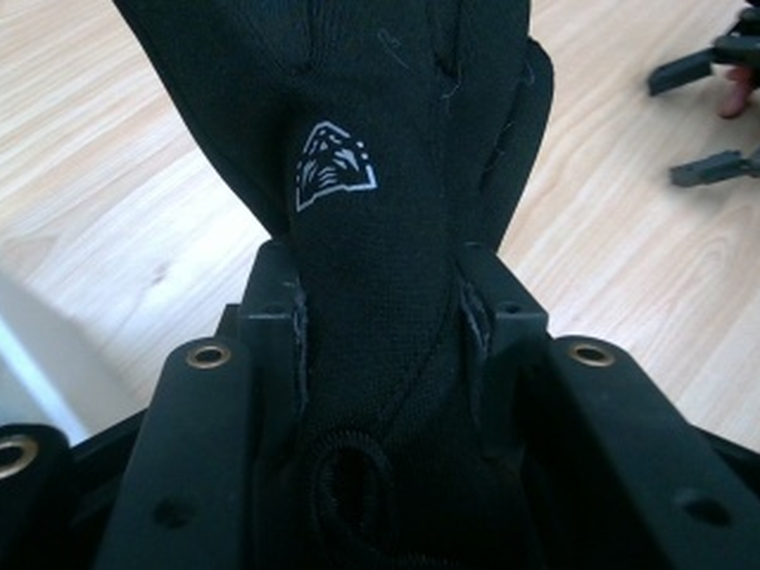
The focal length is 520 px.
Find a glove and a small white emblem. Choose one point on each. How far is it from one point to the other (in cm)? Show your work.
Glove: at (371, 143), depth ≈ 9.7 cm
Small white emblem: at (336, 165), depth ≈ 9.6 cm
Offset in the image plane ≈ 0.8 cm
Depth offset = 9.7 − 9.6 = 0.1 cm
Distance = √(offset in the image plane² + depth offset²) = √(0.8² + 0.1²) = 0.8 cm
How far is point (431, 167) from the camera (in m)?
0.099
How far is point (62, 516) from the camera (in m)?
0.061
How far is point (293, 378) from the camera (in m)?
0.084
